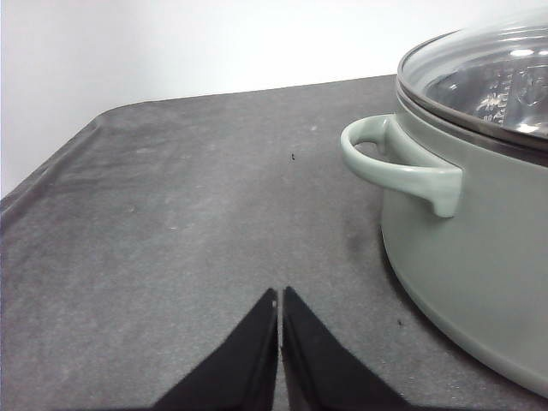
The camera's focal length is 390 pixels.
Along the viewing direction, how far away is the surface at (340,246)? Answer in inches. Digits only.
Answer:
13.0
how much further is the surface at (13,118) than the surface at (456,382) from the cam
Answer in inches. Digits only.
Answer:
20.7
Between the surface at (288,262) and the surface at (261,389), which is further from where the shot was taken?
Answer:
surface at (288,262)
